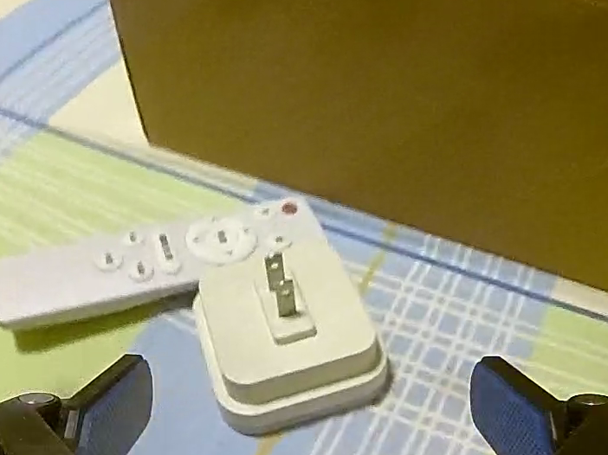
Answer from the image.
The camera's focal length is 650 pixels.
From the camera's view, which side of the white plug adapter @ (287, 333) faces away from the white Midea remote control @ (99, 275), right or left, so a sideways reach there won't hit the white Midea remote control @ (99, 275)? Right.
If a laser pointer held at the white plug adapter @ (287, 333) put its dot on the white Midea remote control @ (99, 275), in which direction across the image was it shining, right or left? Left.
